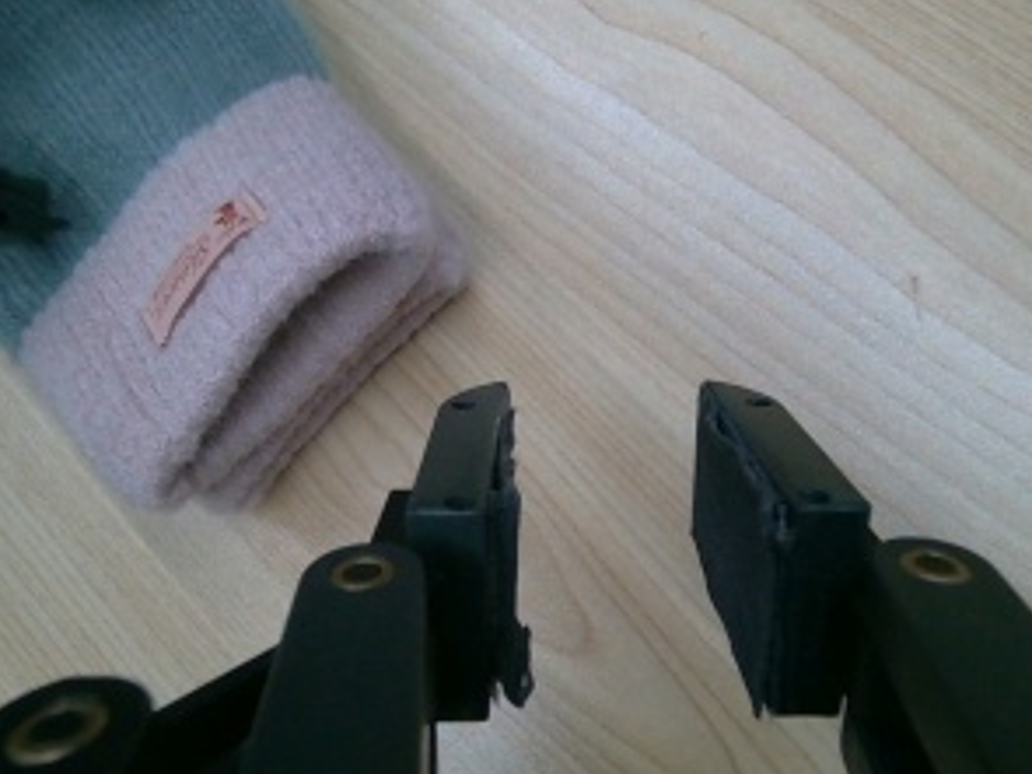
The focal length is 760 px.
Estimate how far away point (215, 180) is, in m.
0.142
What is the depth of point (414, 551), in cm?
7.4
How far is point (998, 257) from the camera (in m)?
0.162
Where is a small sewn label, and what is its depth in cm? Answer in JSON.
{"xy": [239, 215], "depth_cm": 13.8}
